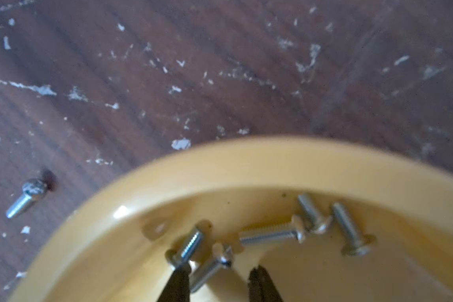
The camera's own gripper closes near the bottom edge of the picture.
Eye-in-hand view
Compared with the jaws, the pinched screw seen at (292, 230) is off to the right.
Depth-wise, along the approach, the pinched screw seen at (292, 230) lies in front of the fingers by 7 mm.
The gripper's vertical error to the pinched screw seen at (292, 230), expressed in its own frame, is 19 mm up.
